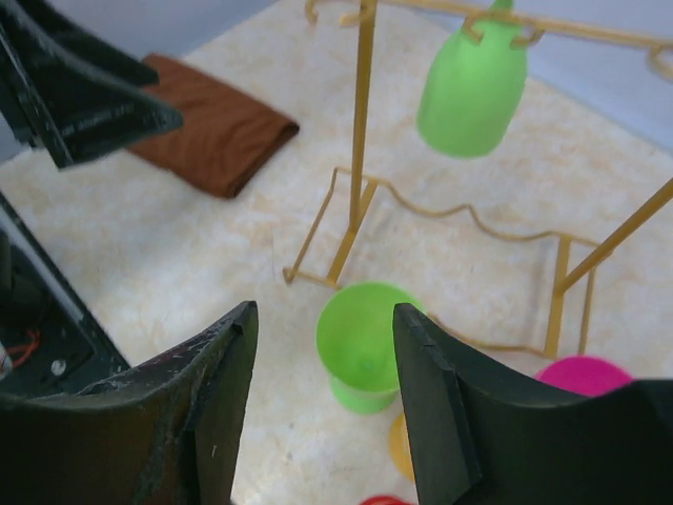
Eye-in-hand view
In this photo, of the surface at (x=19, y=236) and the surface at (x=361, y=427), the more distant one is the surface at (x=19, y=236).
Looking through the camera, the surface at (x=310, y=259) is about 507 mm away.
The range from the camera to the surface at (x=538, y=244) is 512 mm.
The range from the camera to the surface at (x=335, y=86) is 645 mm.
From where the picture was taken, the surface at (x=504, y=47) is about 287 mm away.
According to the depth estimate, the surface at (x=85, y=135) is 261 mm from the camera.
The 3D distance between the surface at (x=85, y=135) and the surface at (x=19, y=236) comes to 369 mm.
